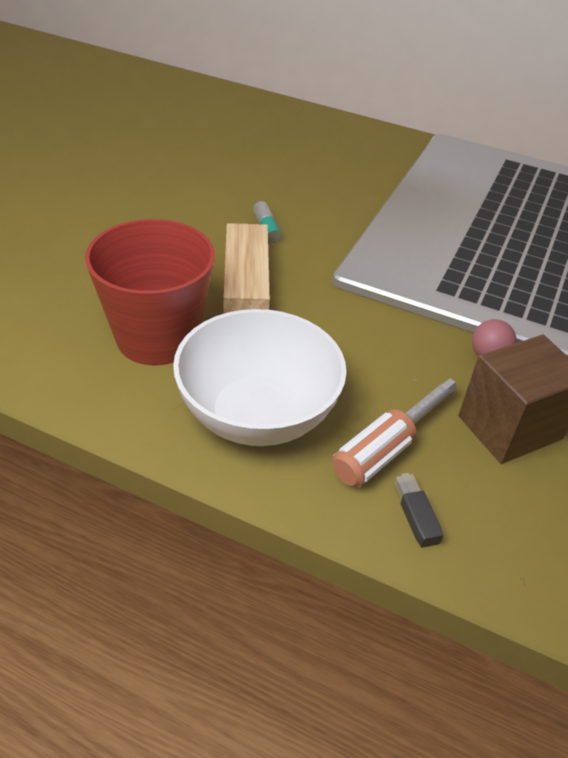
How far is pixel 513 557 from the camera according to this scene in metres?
0.44

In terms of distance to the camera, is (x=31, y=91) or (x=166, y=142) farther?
(x=31, y=91)

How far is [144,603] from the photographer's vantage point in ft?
3.95

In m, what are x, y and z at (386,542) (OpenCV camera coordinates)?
(0.062, 0.100, 0.439)

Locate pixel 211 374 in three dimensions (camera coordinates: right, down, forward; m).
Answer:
(-0.052, -0.003, 0.513)

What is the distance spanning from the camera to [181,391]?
456 mm

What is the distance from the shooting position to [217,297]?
59.9cm

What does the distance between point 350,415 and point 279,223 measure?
0.25 metres

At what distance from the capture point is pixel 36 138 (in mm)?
773

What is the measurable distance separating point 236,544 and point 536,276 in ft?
2.72

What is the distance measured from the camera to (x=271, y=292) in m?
0.61

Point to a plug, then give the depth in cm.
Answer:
[418, 511], 44.3 cm

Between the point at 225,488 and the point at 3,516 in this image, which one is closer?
the point at 225,488

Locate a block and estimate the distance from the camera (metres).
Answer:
[246, 268], 0.580 metres

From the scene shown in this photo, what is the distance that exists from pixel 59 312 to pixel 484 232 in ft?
1.27

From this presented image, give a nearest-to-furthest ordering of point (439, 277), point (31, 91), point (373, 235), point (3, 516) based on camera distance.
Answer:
1. point (439, 277)
2. point (373, 235)
3. point (31, 91)
4. point (3, 516)

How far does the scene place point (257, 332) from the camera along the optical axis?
524 mm

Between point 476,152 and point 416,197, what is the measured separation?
0.427 feet

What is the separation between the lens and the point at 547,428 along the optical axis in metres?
0.48
